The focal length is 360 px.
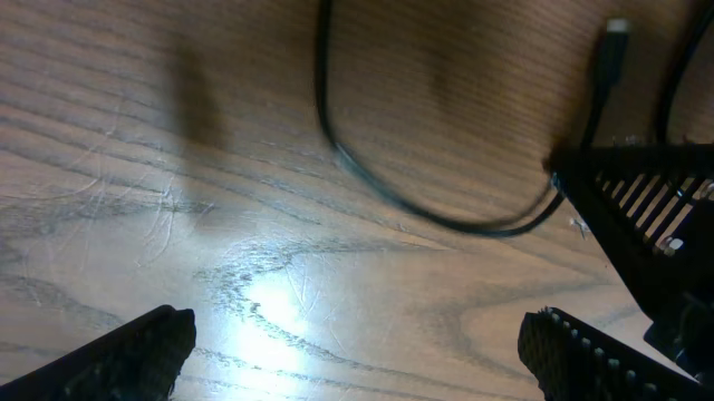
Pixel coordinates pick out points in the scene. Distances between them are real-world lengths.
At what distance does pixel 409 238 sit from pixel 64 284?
5.76 inches

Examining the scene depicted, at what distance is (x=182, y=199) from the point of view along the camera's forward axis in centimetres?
14.4

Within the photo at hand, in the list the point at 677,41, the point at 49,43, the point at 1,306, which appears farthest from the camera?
the point at 677,41

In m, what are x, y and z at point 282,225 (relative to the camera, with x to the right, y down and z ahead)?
(-0.033, 0.011, 0.157)

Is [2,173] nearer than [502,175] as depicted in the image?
Yes

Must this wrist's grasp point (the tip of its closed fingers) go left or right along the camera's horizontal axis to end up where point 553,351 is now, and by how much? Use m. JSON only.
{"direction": "right", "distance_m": 0.047}

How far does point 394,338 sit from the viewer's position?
0.617 ft

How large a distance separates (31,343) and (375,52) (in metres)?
0.184

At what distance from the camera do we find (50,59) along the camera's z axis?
121 millimetres

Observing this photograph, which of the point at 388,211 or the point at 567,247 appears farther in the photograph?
the point at 567,247

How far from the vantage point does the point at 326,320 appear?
0.578 feet

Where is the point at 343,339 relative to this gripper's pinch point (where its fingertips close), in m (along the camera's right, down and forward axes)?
(-0.007, 0.035, 0.086)

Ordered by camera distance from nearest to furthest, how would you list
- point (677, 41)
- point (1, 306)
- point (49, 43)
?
point (49, 43) → point (1, 306) → point (677, 41)

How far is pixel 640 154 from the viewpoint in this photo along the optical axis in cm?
13.5

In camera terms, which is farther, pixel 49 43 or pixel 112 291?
pixel 112 291

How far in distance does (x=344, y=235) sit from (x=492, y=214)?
0.245 feet

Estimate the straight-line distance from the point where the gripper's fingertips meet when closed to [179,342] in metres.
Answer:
0.045

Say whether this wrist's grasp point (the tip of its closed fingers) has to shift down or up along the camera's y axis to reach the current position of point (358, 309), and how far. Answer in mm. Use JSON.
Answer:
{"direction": "down", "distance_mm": 19}

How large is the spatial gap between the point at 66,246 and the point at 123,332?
0.093 metres

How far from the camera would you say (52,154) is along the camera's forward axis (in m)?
0.130

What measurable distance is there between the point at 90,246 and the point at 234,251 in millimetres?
55

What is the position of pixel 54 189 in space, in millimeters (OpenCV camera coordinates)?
(-113, -4, 133)

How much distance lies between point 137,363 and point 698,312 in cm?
13.6

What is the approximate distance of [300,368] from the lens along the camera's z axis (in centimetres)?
18.1

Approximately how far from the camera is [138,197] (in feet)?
0.461

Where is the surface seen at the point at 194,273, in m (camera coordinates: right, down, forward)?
(-0.071, 0.031, 0.155)

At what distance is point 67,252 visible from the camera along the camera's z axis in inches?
5.53
